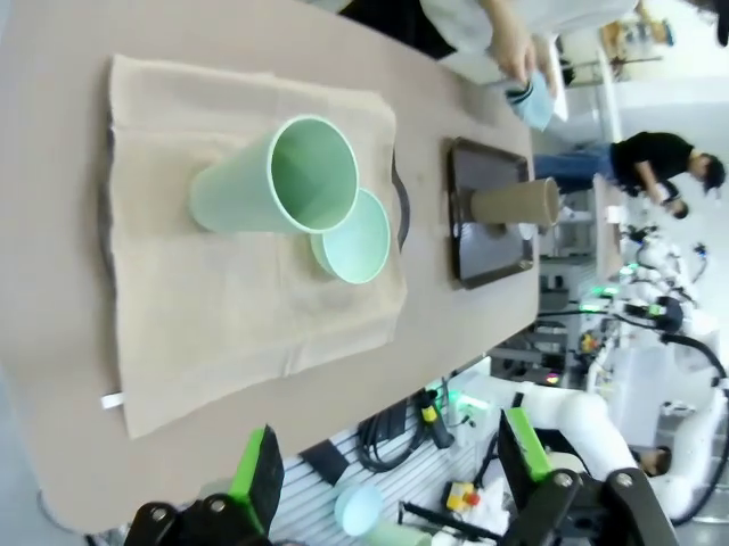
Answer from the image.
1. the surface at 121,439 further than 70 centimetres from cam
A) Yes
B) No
B
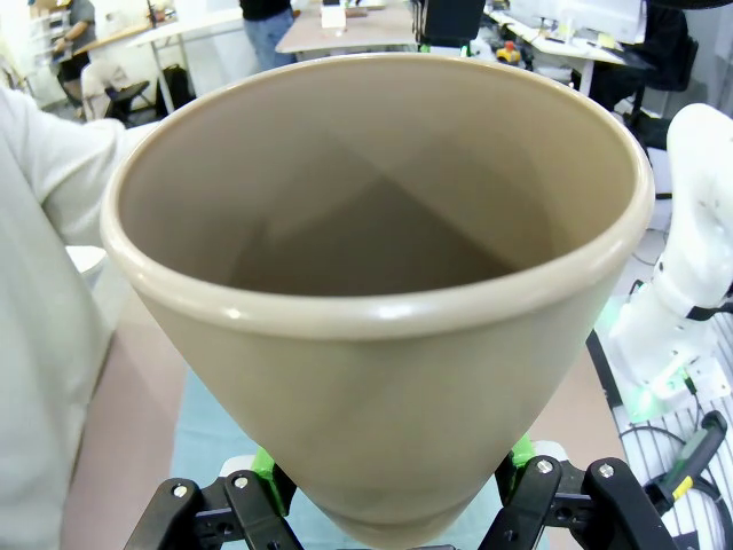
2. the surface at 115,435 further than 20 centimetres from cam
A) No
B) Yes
B
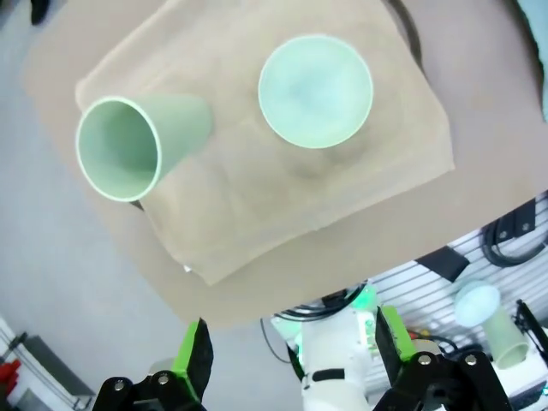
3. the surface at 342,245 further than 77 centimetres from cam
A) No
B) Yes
A
